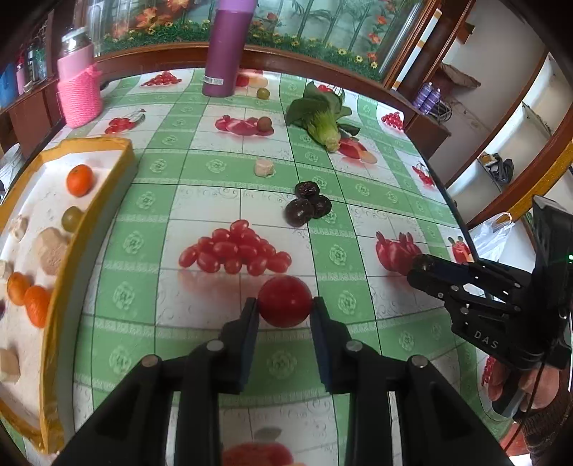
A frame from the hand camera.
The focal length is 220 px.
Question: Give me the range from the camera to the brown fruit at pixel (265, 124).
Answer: about 0.276 m

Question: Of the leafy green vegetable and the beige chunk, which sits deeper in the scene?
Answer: the leafy green vegetable

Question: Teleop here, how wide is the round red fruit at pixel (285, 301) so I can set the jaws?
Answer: about 0.028 m

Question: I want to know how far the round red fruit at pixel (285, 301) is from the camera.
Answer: about 0.104 m

